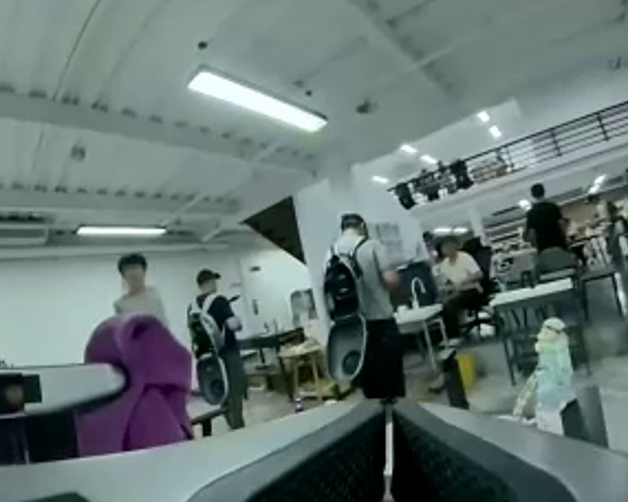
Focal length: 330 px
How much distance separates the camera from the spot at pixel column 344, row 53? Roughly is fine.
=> 2.3 m
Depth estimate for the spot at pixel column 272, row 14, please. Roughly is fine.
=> 1.8 m
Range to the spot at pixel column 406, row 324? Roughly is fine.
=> 3.0 m
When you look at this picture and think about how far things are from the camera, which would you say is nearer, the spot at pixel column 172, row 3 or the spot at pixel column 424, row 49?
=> the spot at pixel column 172, row 3
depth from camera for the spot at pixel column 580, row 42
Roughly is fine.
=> 2.1 m
